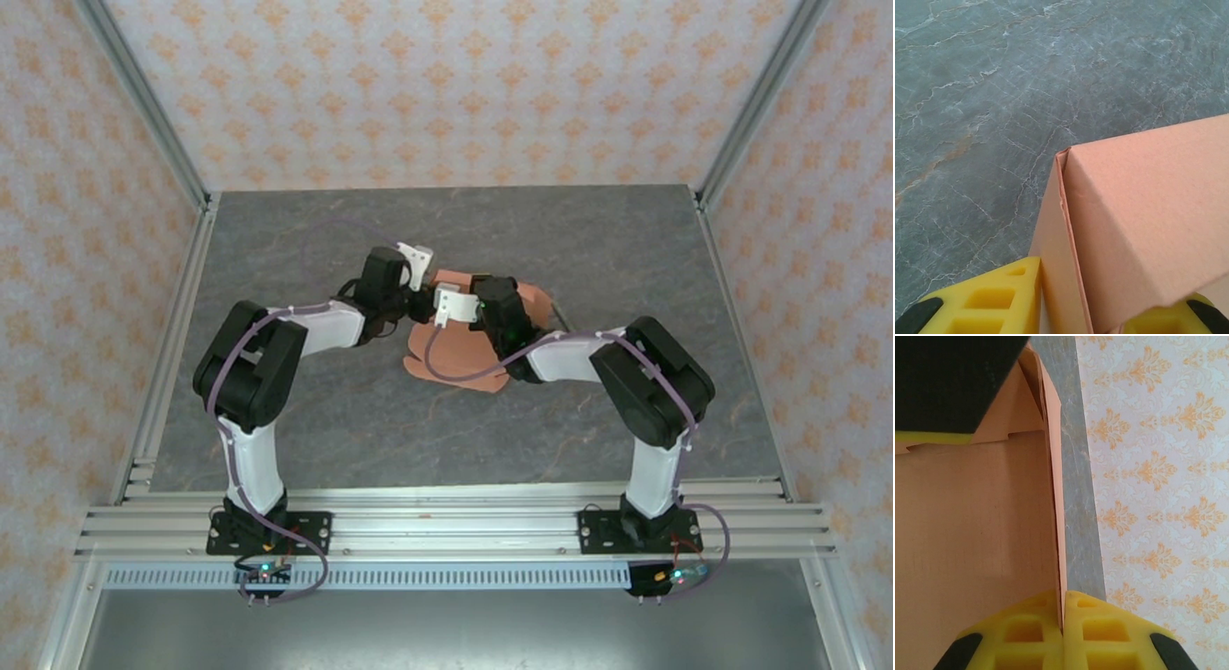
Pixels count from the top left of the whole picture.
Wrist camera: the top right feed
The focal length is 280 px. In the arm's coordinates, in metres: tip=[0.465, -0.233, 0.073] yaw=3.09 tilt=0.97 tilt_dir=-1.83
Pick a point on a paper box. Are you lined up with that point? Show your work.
Paper box: at (1168, 210)
Where the gripper would land if lowered straight down: (1063, 269)
Offset right in the image ≈ 0.011 m
Offset up in the image ≈ 0.006 m
Image right, in the arm's axes = (cos(yaw), sin(yaw)) = (cos(3.09), sin(3.09)) = (-0.999, 0.052)
Image up, in the arm's axes = (-sin(yaw), cos(yaw)) = (-0.052, -0.999)
Move = offset right * image right + offset up * image up = 0.011 * (-0.999, 0.052) + 0.006 * (-0.052, -0.999) = (-0.011, -0.005) m
Target = tip + move = (0.465, -0.233) + (-0.011, -0.005) = (0.454, -0.238) m
Length of the move = sqrt((-0.011)^2 + (-0.005)^2) = 0.012 m
Lined up (within 0.02 m)? 0.012 < 0.02, so yes
